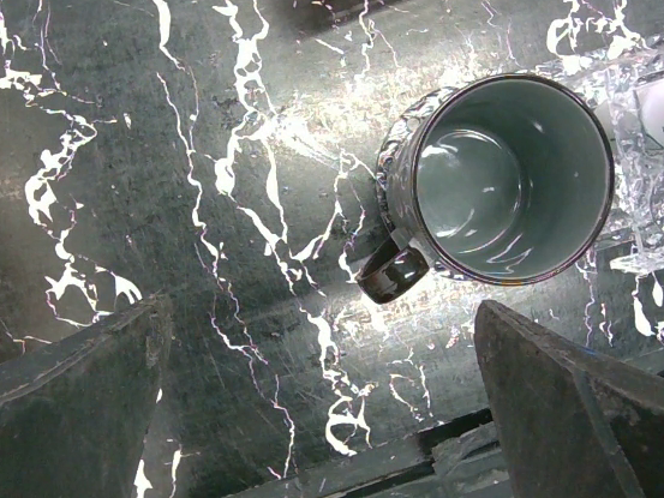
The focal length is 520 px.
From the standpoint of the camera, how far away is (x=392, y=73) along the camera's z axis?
0.304 metres

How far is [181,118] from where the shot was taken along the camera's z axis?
0.298m

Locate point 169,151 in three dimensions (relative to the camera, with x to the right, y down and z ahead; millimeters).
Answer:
(-93, -56, 298)

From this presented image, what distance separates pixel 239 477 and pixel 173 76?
0.241 m

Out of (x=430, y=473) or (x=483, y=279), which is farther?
(x=430, y=473)

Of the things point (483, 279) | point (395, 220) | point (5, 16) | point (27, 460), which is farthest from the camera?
point (5, 16)

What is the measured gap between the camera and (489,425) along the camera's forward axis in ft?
1.024

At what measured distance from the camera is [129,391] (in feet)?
0.384

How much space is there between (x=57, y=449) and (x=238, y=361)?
0.226m

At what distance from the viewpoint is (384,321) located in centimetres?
31.4

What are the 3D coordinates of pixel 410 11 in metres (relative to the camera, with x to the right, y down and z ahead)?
(0.046, -0.139, 0.303)

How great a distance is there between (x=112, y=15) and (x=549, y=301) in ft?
1.011

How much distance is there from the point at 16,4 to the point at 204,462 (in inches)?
11.26

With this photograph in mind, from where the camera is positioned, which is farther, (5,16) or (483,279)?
(5,16)

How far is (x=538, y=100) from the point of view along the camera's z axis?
0.231 m

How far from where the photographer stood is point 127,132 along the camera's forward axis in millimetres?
296

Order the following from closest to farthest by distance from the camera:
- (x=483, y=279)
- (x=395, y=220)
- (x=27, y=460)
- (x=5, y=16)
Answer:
1. (x=27, y=460)
2. (x=483, y=279)
3. (x=395, y=220)
4. (x=5, y=16)

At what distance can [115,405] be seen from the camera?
110 mm

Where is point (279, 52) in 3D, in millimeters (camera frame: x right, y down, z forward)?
(-30, -114, 299)

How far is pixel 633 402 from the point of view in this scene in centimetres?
7.6

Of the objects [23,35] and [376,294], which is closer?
[376,294]

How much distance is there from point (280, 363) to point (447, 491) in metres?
0.135
